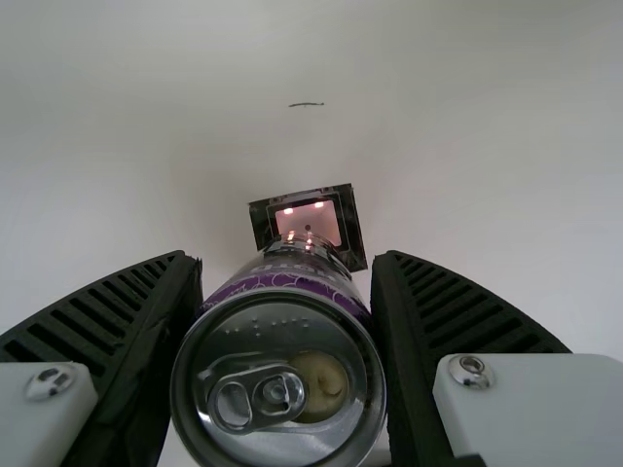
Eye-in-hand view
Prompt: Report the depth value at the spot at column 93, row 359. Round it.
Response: Close to 8 cm.

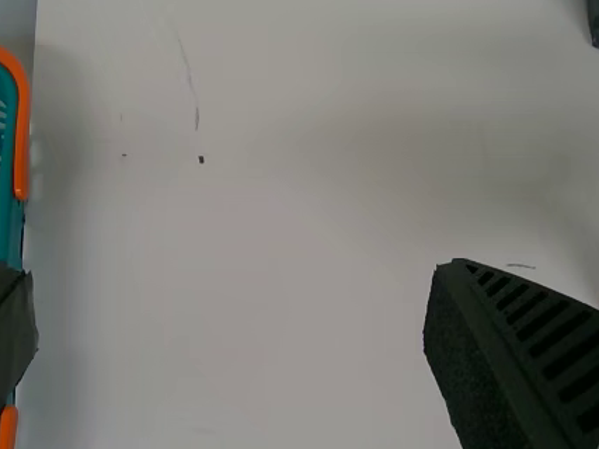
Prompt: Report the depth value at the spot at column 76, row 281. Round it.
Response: Close to 37 cm.

